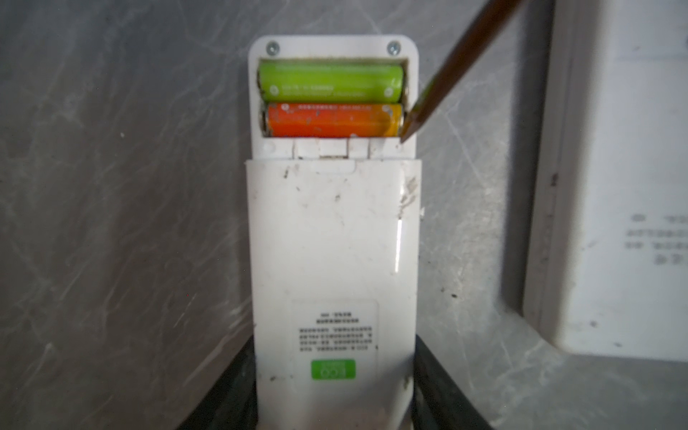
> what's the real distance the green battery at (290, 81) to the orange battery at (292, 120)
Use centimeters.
1.1
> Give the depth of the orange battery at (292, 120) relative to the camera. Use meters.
0.074
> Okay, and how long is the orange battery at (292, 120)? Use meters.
0.042
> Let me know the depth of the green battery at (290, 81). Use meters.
0.073
